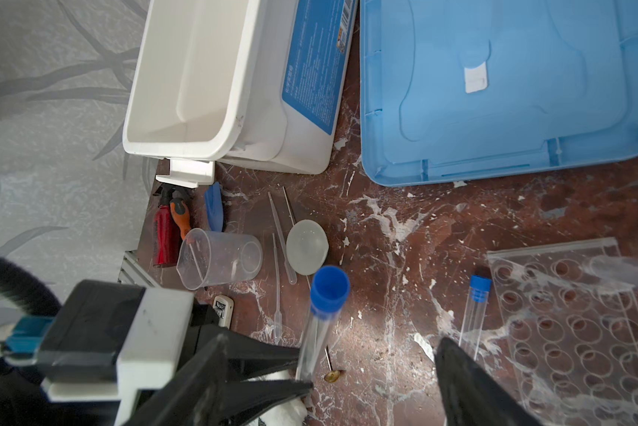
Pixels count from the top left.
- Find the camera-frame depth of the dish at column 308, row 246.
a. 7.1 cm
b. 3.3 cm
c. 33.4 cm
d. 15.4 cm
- c
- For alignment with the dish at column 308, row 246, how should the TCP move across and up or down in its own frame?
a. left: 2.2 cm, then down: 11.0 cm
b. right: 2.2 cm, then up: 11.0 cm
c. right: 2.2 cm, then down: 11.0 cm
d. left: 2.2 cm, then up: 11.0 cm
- a
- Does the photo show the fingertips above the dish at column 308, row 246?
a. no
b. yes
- a
